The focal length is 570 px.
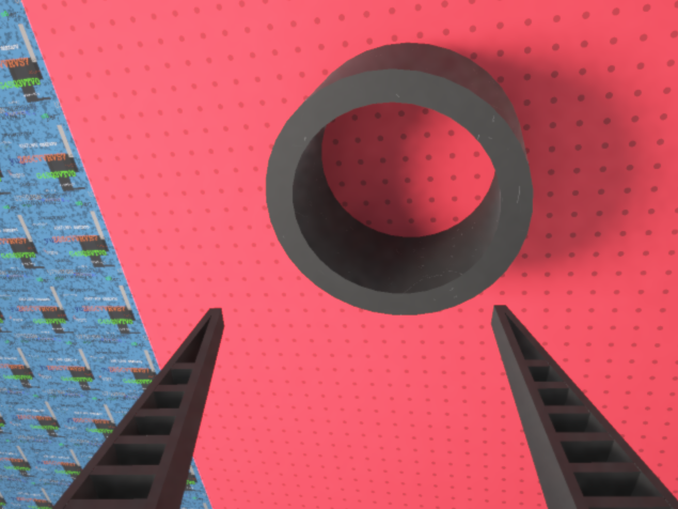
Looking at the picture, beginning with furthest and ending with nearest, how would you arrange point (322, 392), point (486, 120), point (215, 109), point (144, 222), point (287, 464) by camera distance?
point (287, 464), point (322, 392), point (144, 222), point (215, 109), point (486, 120)

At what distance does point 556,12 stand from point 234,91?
0.436 ft

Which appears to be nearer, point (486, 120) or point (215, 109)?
point (486, 120)

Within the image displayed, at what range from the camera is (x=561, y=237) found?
0.251 metres

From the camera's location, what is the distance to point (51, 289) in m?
1.528

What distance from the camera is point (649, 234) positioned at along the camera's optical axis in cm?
24.2

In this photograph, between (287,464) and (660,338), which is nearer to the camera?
(660,338)

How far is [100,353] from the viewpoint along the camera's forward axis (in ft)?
5.296

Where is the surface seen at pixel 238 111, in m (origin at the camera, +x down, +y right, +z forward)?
(-0.063, -0.045, 0.253)

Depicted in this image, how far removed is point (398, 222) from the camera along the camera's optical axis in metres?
0.264

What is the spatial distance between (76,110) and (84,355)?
5.035 ft

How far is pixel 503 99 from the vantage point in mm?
208

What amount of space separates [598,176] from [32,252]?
1.537 meters

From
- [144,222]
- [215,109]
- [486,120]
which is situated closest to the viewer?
[486,120]

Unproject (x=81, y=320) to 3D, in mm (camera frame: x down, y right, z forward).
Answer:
(181, -709, 1564)

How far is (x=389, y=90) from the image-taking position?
0.612ft

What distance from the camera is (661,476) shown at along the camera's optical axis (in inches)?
12.09

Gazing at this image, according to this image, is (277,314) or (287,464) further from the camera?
(287,464)

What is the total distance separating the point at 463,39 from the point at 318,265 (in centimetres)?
10.4

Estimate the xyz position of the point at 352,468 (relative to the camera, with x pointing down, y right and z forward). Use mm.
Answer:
(134, 9, 355)

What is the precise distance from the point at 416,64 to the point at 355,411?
0.209 metres

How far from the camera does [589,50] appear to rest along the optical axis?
0.696 feet

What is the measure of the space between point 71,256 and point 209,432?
4.102 feet
